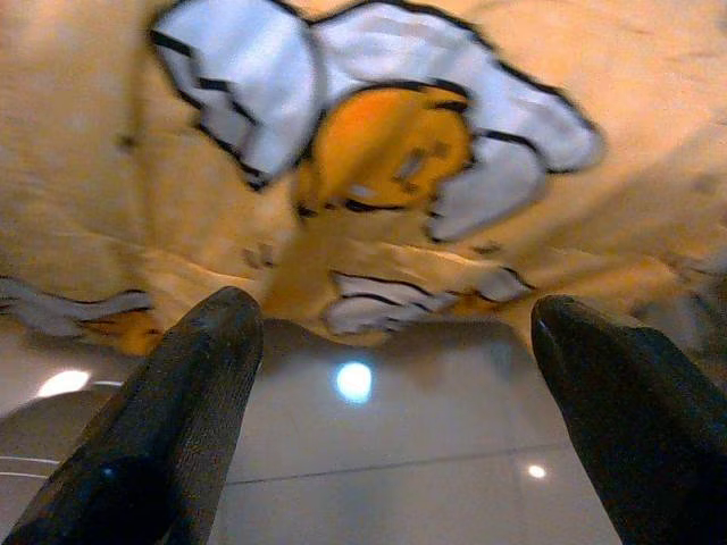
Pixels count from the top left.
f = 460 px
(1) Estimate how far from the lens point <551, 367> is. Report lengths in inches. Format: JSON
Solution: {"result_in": 3.9}
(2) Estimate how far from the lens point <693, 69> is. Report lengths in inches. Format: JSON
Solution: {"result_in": 14.6}
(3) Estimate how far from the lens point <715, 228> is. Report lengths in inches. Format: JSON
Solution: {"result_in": 18.8}
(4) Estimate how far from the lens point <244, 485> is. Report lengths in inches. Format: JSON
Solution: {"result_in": 27.4}
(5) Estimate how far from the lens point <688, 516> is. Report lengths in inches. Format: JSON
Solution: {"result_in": 2.4}
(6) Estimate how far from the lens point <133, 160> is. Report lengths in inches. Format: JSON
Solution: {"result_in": 11.3}
